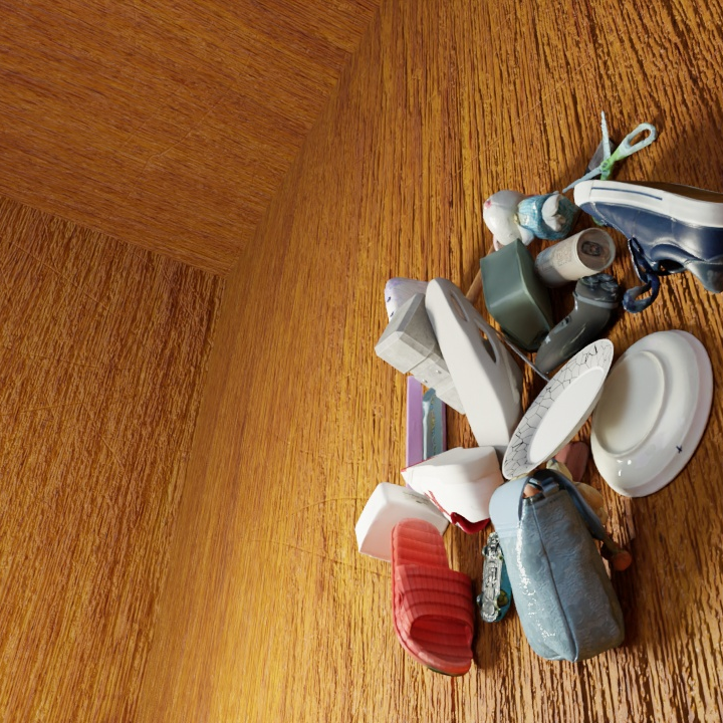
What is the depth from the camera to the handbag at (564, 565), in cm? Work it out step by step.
Edge pixels: (538, 469), (582, 660)
Real span across the line of sight ≈ 19.4 cm
Span in the image = √((582 - 538)² + (660 - 469)²) = 196 px
Focal length ≈ 920 px
Distance = focal length · real span / span in the image = 920 · 19.4 / 196 = 91.1 cm
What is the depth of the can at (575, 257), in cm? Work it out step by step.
Edge pixels: (538, 272), (614, 242)
Real span across the line of sight ≈ 10.2 cm
Span in the image = √((614 - 538)² + (272 - 242)²) = 82 px
Distance = focal length · real span / span in the image = 920 · 10.2 / 82 = 114.4 cm
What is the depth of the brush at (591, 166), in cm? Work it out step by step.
Edge pixels: (605, 135), (595, 225)
Real span across the line of sight ≈ 12.2 cm
Span in the image = √((605 - 595)² + (225 - 135)²) = 91 px
Distance = focal length · real span / span in the image = 920 · 12.2 / 91 = 123.3 cm
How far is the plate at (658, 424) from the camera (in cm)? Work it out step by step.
Edge pixels: (685, 331), (617, 493)
Real span across the line of sight ≈ 18.2 cm
Span in the image = √((685 - 617)² + (493 - 331)²) = 176 px
Distance = focal length · real span / span in the image = 920 · 18.2 / 176 = 95.1 cm
